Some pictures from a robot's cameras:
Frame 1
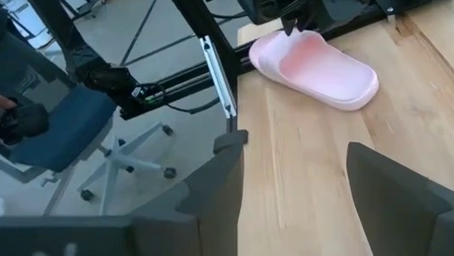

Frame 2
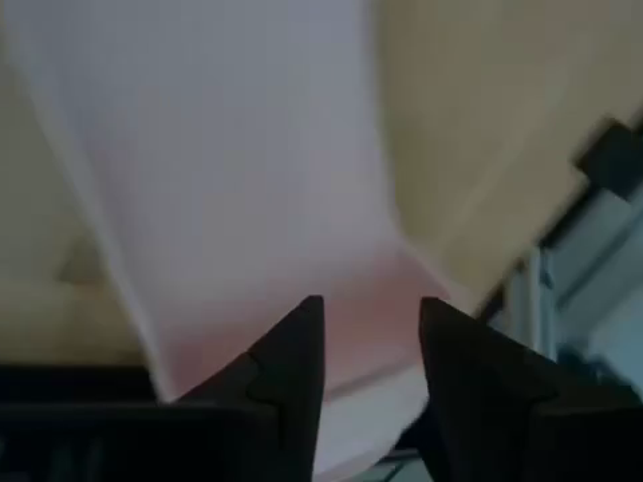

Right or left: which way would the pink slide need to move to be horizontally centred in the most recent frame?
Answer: right
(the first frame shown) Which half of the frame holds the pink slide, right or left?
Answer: right
